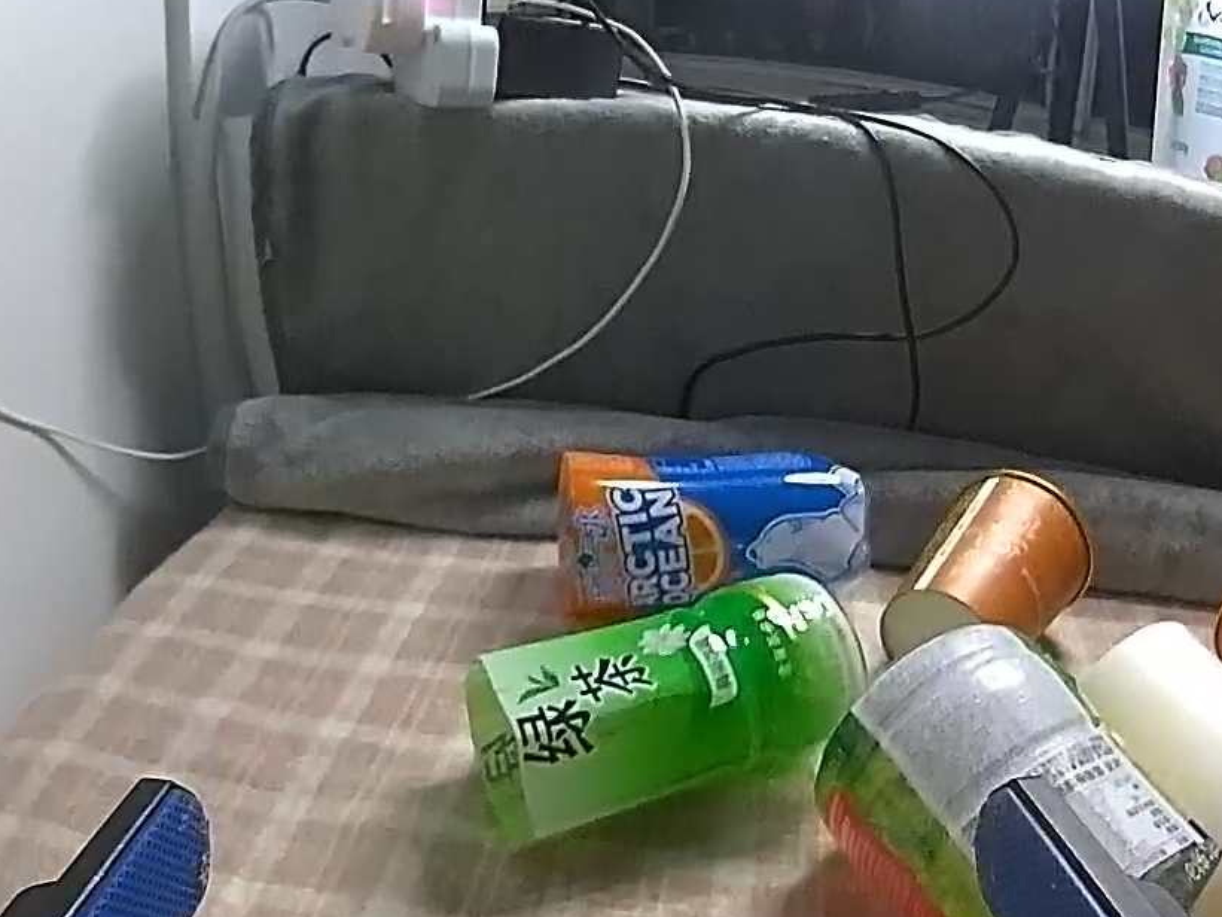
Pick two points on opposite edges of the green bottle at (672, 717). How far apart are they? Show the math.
Physical size ≈ 5.4 cm
Edge pixels: (645, 620), (693, 787)
Size in pixels = √((693 − 645)² + (787 − 620)²) = 174 px
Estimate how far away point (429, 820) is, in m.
0.282
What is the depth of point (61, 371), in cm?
38.6
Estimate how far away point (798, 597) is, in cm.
29.0
